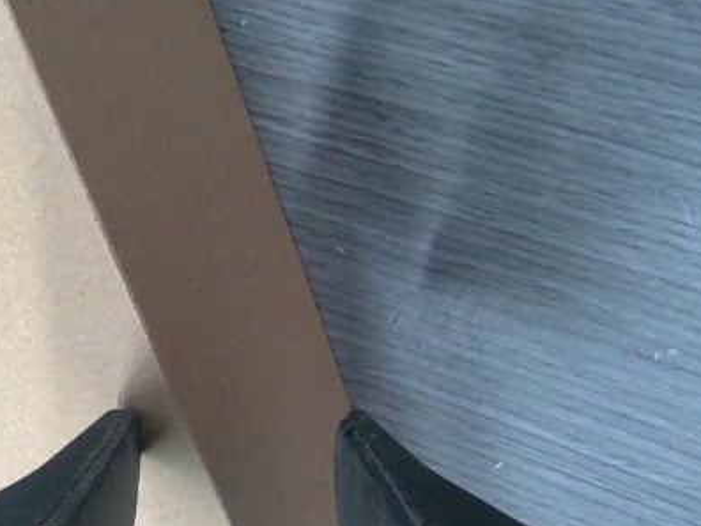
> distance from camera to pixel (183, 220) in cm?
About 14.5 centimeters.
> Check if pixel (284, 112) is closer to camera than pixel (39, 185).
no
> How far does pixel (170, 75) lie from the point of view of this shot in cm?
Close to 15.0 centimeters.
